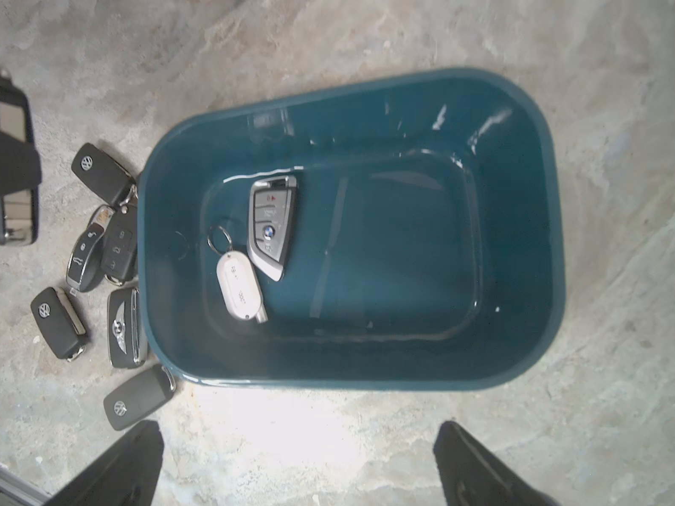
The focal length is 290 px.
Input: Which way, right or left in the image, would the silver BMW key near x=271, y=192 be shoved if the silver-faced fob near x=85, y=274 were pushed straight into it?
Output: right
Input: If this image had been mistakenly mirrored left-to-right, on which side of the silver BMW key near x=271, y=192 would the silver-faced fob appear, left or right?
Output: right
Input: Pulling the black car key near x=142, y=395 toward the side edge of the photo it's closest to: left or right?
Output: left
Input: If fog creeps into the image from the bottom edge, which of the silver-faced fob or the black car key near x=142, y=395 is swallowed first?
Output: the black car key
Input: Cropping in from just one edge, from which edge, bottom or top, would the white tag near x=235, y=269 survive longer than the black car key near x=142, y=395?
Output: bottom
